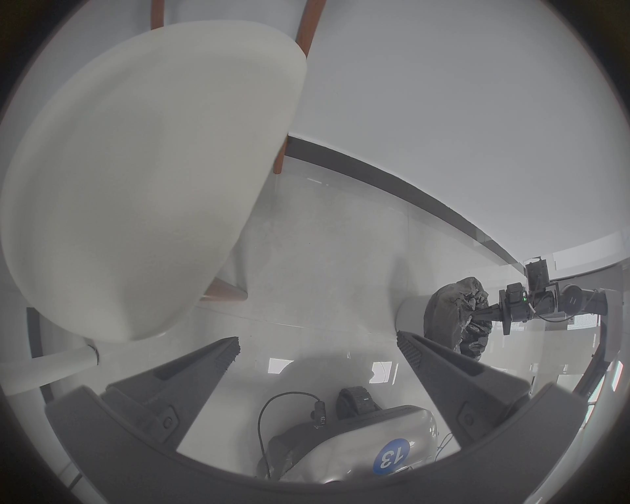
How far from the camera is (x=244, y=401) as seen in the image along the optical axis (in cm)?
35.5

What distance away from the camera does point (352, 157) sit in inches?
19.98

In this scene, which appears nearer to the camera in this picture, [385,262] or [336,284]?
[336,284]

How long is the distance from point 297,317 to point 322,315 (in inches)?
2.78

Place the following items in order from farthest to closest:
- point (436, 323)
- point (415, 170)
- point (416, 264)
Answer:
point (416, 264)
point (415, 170)
point (436, 323)

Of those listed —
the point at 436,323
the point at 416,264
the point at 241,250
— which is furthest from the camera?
the point at 416,264

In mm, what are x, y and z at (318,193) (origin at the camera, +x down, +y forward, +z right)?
(-196, 544, 13)

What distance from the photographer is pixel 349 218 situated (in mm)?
556

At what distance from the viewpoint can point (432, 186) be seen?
1.768 feet

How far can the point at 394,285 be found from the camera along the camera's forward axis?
0.55 metres

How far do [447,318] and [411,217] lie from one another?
1.496 ft

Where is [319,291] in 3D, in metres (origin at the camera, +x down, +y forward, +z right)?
(0.109, 0.479, 0.014)

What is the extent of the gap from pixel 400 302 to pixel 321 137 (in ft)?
1.97

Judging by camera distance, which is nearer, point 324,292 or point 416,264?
point 324,292

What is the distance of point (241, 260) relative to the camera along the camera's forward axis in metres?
0.44

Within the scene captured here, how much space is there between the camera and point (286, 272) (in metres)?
0.47

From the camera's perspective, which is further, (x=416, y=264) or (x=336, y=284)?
(x=416, y=264)

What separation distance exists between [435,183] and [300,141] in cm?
50.2

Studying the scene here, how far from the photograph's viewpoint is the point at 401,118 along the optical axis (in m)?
0.34

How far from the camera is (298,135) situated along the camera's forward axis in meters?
0.46

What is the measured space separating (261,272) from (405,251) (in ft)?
1.68

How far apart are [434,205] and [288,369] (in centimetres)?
82.9

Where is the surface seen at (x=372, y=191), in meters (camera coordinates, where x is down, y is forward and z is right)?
(-0.237, 0.614, 0.224)
